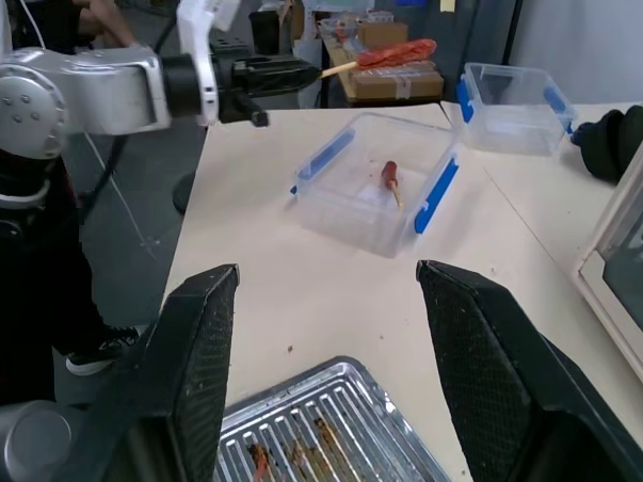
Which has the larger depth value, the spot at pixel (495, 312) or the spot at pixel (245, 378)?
the spot at pixel (245, 378)
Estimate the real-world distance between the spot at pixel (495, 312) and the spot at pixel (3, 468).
455 mm
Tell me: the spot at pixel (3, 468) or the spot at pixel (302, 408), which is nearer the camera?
the spot at pixel (302, 408)
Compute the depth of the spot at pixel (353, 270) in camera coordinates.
425 mm
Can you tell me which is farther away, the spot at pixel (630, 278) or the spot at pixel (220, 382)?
the spot at pixel (630, 278)
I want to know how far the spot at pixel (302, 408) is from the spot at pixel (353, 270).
161 mm
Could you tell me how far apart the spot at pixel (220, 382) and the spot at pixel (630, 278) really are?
365 mm
